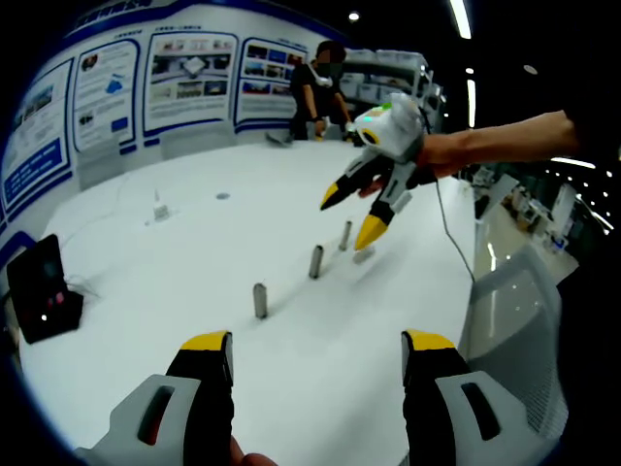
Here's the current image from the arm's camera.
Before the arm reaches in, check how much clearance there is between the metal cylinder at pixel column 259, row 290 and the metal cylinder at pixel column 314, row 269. 3.6 inches.
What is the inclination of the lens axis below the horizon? 34°.
